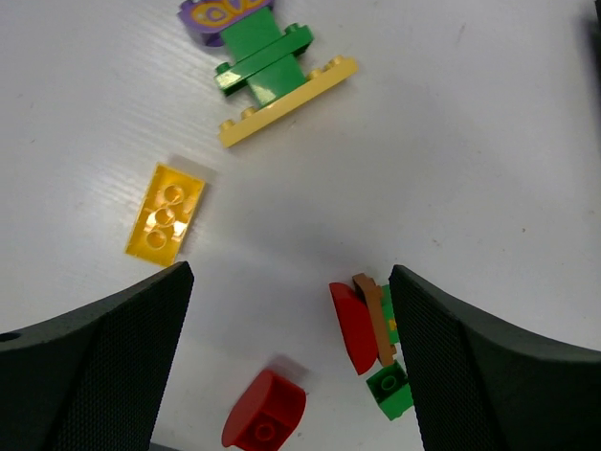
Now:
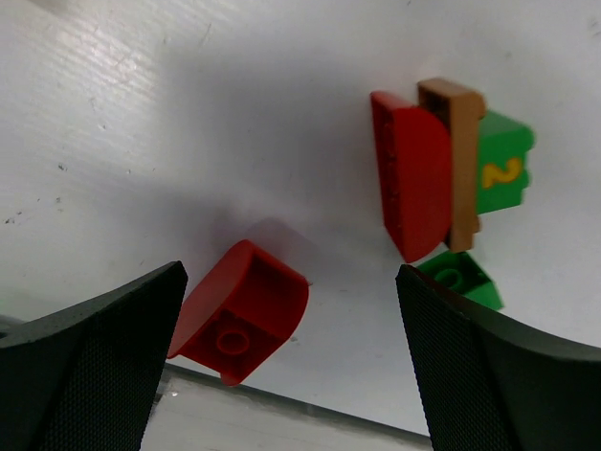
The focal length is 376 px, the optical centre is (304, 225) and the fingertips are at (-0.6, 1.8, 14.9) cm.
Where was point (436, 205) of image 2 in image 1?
[368, 342]
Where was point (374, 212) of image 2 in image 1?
[341, 347]
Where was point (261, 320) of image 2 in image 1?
[280, 416]
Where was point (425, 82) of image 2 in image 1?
[355, 277]
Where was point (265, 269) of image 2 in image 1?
[280, 385]
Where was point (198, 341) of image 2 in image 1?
[245, 433]
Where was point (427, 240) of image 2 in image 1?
[368, 360]
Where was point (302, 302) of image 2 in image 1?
[302, 405]
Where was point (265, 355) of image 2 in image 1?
[283, 440]
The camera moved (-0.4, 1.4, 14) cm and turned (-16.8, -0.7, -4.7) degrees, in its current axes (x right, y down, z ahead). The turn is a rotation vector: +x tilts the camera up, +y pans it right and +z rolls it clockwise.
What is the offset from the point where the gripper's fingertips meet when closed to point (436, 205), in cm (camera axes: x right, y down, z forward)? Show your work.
Match in image 1: (368, 342)
Lens distortion: small
Corrected for the turn = (368, 342) rotated by (16.8, 0.7, 4.7) degrees = (365, 233)
Shift in x = 365 - 436 = -71 px
Pixels from centre = 365 - 304 = 61 px
Depth = (focal length * move right - pixels from centre * move ahead) / shift = (376 * (-0.4) - 61 * 14) / (-71) = (-150.4 - 854) / (-71) = -1004.4 / (-71) = 14.1 cm
Right of the camera = (x - centre x) * depth / focal length = (436 - 304) * 14.1 / 376 = 5.0 cm
Down from the camera = (y - centre y) * depth / focal length = (205 - 225) * 14.1 / 376 = -0.8 cm
From the fingertips = (right, down, depth) - fingertips = (5.0, -0.8, 14.1) - (-0.6, 1.8, 14.9) = (5.6, -2.6, -0.8) cm
Between the fingers? no
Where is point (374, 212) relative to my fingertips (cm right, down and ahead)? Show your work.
Match in image 1: (341, 347)
Lens distortion: small
Corrected for the turn = (341, 347) rotated by (16.8, 0.7, 4.7) degrees = (338, 236)
Shift in x = 338 - 374 = -36 px
Pixels from centre = 338 - 304 = 34 px
Depth = (focal length * move right - pixels from centre * move ahead) / shift = (376 * (-0.4) - 34 * 14) / (-36) = (-150.4 - 476) / (-36) = -626.4 / (-36) = 17.4 cm
Right of the camera = (x - centre x) * depth / focal length = (374 - 304) * 17.4 / 376 = 3.2 cm
Down from the camera = (y - centre y) * depth / focal length = (212 - 225) * 17.4 / 376 = -0.6 cm
From the fingertips = (right, down, depth) - fingertips = (3.2, -0.6, 17.4) - (-0.6, 1.8, 14.9) = (3.8, -2.4, 2.5) cm
Between the fingers? no
